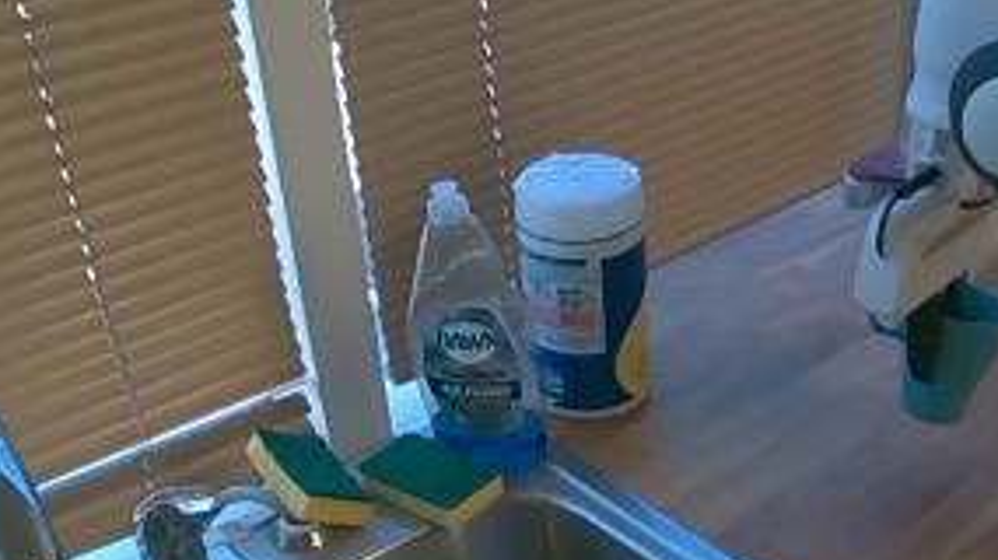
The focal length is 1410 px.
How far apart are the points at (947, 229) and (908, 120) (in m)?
0.08
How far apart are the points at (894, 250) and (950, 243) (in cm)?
7.0
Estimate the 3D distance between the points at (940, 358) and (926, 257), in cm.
13.4
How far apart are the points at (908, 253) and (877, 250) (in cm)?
2.1
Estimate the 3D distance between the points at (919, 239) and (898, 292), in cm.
3.8
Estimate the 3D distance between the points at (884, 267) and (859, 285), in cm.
2.5
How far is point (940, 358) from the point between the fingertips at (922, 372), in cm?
2.1
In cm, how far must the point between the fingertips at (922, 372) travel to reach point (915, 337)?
3.9
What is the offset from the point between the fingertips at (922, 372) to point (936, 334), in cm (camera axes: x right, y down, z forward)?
0.4, -3.0, -3.8
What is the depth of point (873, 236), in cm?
95.2
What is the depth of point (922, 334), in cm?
106.1
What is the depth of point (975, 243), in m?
1.03
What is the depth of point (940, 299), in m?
1.04
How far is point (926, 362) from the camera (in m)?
1.07
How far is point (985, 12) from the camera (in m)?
0.90
